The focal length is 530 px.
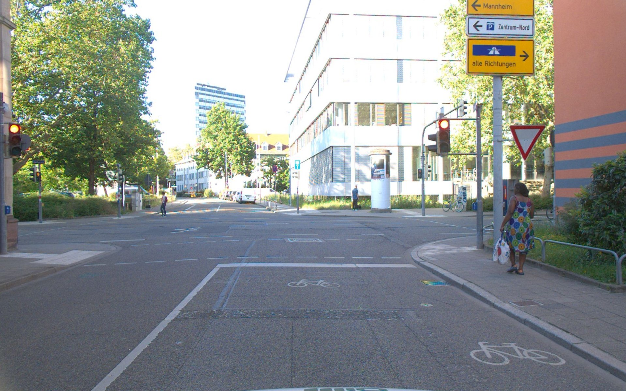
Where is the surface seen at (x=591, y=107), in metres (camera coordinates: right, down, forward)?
(8.07, -2.39, 15.53)

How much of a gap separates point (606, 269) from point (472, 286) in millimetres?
2071

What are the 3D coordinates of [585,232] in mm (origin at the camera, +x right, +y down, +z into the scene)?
(4805, 695, 9464)

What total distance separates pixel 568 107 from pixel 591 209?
7.98 m

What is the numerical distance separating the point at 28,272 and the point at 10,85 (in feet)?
20.8

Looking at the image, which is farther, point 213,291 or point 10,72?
point 10,72

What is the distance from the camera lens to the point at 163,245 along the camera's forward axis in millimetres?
16136

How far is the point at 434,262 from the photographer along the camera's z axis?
11.5 meters

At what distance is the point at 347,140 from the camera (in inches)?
1856

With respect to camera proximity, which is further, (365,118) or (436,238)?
(365,118)

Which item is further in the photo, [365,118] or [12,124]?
[365,118]

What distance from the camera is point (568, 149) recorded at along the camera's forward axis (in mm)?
16730

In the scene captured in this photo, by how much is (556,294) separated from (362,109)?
1797 inches

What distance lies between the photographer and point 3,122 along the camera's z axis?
1359 centimetres

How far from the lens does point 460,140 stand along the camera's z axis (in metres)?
39.3

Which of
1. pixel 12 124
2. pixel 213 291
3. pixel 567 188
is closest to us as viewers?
pixel 213 291

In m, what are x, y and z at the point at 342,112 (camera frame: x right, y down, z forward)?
(2.18, -6.91, 48.05)

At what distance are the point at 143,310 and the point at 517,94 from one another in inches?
1263

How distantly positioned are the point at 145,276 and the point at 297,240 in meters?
6.82

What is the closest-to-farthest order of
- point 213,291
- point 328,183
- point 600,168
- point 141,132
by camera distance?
point 213,291
point 600,168
point 141,132
point 328,183

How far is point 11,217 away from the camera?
567 inches

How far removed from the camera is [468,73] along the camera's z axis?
10.9 metres

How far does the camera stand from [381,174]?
36.2 metres
